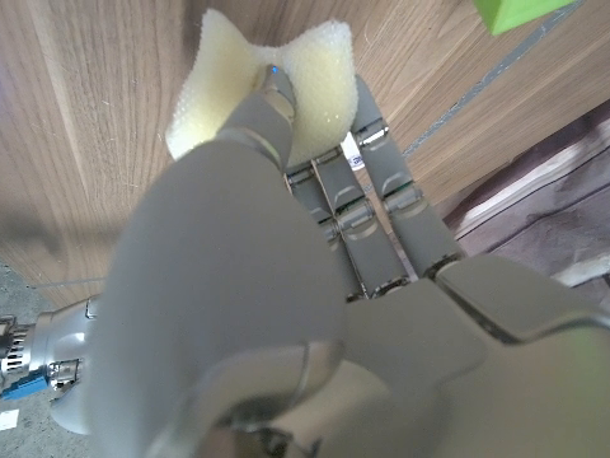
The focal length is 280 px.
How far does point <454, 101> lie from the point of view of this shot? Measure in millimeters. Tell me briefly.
310 mm, roughly.
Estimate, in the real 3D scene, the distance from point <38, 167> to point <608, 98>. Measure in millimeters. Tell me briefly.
Estimated: 692 mm.
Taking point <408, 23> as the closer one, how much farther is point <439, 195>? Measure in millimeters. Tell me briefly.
358 mm, approximately.
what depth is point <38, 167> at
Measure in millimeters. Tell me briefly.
Looks like 266 mm.
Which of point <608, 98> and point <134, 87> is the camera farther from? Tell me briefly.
Probably point <608, 98>.
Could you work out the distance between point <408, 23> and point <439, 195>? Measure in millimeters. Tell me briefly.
Approximately 418 mm.
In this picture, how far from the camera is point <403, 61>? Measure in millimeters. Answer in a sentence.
The depth is 246 mm.
